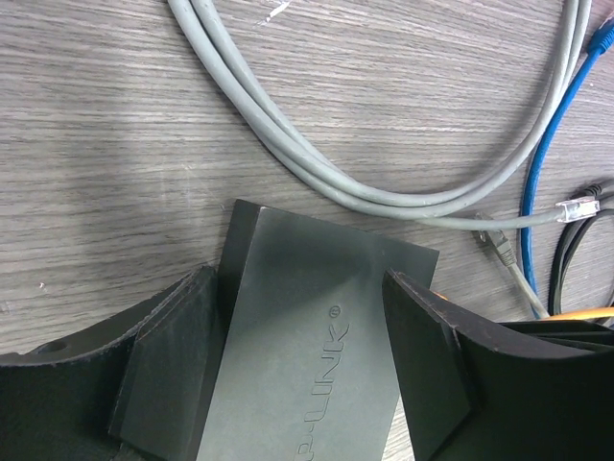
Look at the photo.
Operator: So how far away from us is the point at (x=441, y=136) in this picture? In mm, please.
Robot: It's roughly 206 mm from the lens.
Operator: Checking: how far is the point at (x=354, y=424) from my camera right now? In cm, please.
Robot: It's about 17.1 cm away.
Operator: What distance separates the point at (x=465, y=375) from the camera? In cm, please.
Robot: Estimated at 7.5 cm.
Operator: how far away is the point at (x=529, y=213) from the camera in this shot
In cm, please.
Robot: Around 25.2 cm.
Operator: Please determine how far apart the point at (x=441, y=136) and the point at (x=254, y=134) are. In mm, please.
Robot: Best guess: 110 mm.
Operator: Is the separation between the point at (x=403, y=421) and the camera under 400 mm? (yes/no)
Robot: yes
